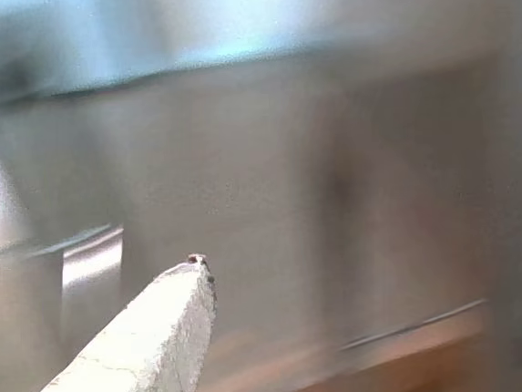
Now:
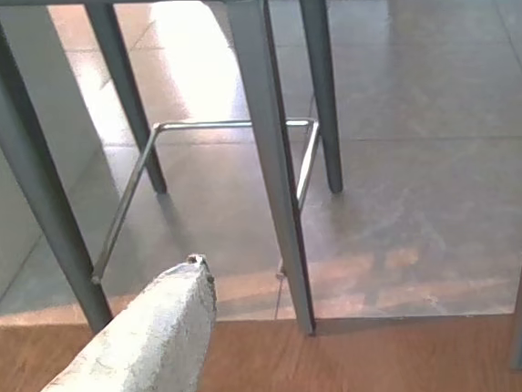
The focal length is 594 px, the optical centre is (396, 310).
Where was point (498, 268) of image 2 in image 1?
[318, 342]
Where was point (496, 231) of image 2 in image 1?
[308, 307]
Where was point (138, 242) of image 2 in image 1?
out of view
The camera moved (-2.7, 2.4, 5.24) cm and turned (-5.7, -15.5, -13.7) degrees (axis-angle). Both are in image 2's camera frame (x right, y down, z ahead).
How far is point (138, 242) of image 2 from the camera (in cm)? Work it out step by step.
Match in image 1: out of view, so can't triangulate
Depth: about 116.2 cm
